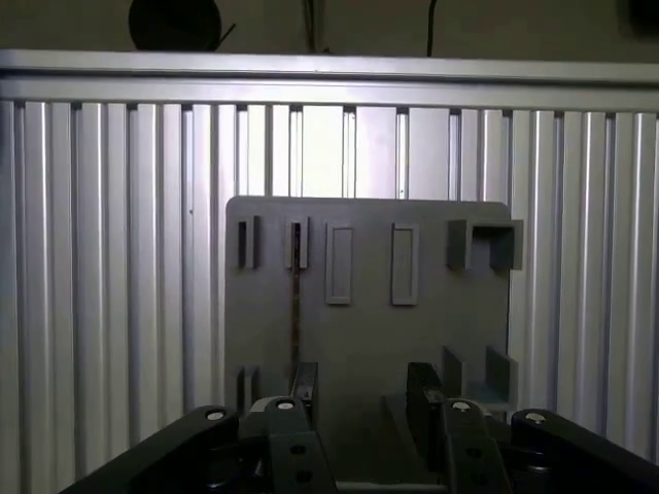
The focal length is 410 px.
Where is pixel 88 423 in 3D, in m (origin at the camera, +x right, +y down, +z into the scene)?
(-0.180, 0.128, 0.300)

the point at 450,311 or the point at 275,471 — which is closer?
the point at 275,471

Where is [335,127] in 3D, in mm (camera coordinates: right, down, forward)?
(4, -91, 298)

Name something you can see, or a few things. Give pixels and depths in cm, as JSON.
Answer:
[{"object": "light-grey holder plate", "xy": [360, 339], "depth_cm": 29.6}]

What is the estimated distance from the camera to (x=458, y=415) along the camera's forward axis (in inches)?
4.08

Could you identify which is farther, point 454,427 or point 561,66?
point 561,66

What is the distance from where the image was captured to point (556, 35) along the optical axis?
1.124m

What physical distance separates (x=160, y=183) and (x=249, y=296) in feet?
0.347

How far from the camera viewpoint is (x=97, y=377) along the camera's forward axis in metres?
0.298

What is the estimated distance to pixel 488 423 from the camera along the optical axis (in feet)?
0.367

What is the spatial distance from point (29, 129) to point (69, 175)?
0.142 ft

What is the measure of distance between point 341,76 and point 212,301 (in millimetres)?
190

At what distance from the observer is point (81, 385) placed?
11.78 inches

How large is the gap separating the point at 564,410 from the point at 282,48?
43.90 inches

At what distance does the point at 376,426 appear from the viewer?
0.299 meters

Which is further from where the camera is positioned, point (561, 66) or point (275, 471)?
point (561, 66)

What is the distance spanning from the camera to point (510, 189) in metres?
0.304

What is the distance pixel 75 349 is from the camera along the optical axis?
0.297 m
